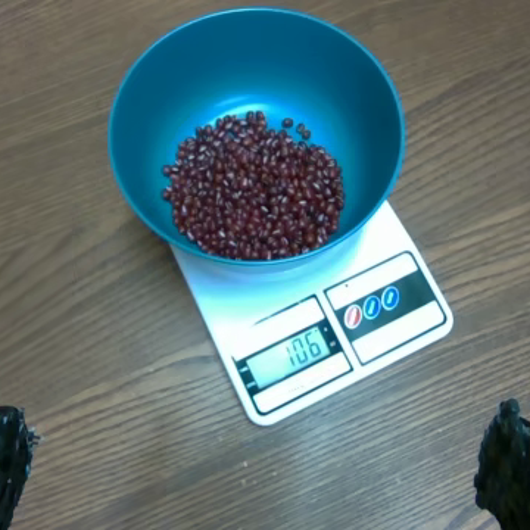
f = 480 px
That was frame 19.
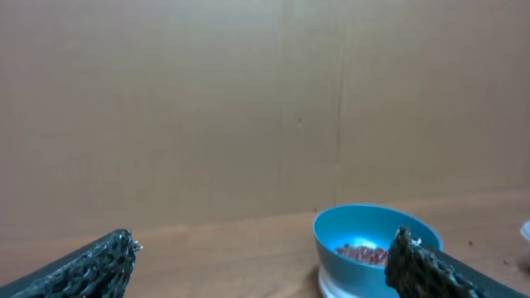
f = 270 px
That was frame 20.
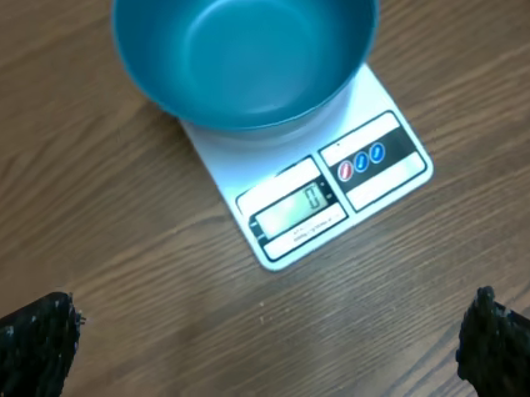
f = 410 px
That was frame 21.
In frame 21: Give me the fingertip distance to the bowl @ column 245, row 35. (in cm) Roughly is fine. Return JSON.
{"answer_cm": 27}

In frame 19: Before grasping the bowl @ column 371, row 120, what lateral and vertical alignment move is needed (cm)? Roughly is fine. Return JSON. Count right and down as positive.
{"right_cm": 7, "down_cm": -2}

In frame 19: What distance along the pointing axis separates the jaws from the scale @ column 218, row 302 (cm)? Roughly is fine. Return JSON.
{"answer_cm": 21}

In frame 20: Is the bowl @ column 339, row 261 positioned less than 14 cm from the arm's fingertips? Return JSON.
{"answer": false}

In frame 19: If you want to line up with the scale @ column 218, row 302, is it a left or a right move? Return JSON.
{"answer": "left"}

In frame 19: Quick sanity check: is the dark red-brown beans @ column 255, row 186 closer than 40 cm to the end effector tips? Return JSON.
{"answer": true}

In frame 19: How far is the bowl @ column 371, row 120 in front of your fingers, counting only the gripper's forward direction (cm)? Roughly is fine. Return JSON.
{"answer_cm": 24}

